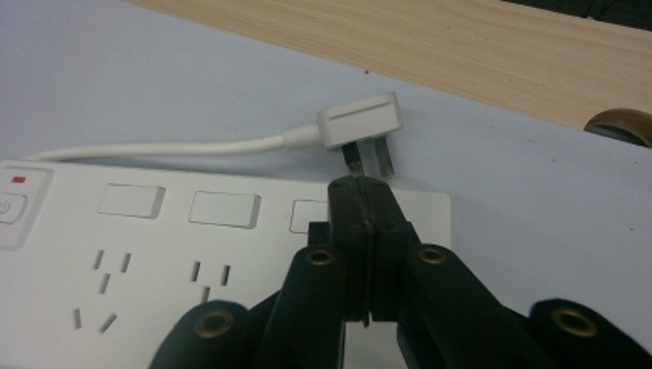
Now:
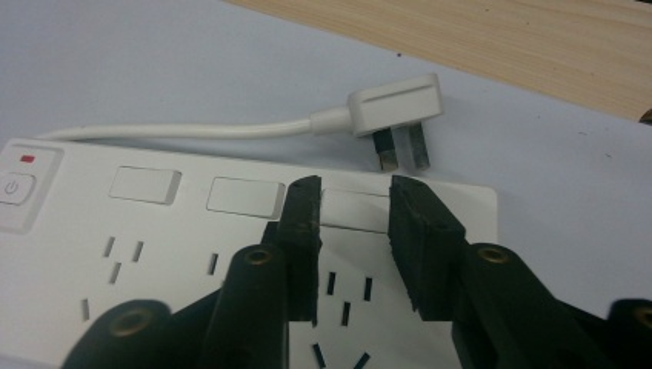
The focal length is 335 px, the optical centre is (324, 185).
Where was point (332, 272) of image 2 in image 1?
hidden
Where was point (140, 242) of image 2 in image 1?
[128, 254]
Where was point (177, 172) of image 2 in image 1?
[161, 188]
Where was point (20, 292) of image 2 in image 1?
[15, 306]
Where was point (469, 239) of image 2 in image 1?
[424, 241]
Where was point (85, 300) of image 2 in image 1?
[77, 310]
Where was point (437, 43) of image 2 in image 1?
[404, 59]
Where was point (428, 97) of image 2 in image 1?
[387, 113]
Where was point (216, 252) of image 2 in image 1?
[198, 261]
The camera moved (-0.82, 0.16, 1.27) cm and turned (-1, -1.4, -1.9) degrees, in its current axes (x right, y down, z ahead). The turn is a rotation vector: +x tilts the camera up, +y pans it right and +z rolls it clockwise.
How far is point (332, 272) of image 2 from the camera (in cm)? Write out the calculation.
In image 1: hidden, so can't triangulate
Depth by eye ≈ 11.5 cm
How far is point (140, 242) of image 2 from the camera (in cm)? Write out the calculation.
In image 1: (128, 254)
Lens distortion: small
With the camera's turn undone = (128, 254) rotated by (1, 1.4, 1.9) degrees = (137, 241)
Parallax in x = 137 − 140 = -3 px, too small to triangulate
Depth by eye ≈ 12.8 cm
